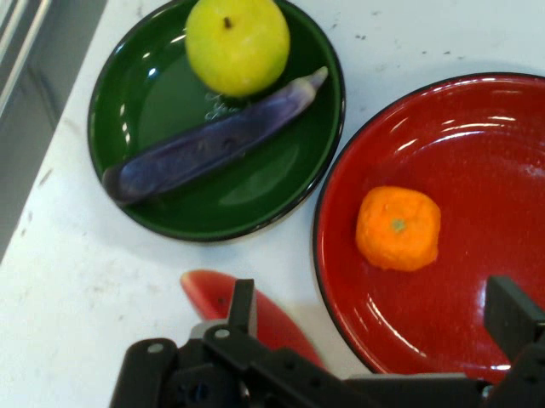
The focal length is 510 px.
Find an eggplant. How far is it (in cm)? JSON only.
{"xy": [204, 150], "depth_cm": 41.0}
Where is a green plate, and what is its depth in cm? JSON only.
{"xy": [145, 93], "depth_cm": 47.4}
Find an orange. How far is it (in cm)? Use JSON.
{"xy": [398, 228], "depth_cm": 35.0}
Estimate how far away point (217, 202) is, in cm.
43.6
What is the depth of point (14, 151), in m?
0.678
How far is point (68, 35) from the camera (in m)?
0.700
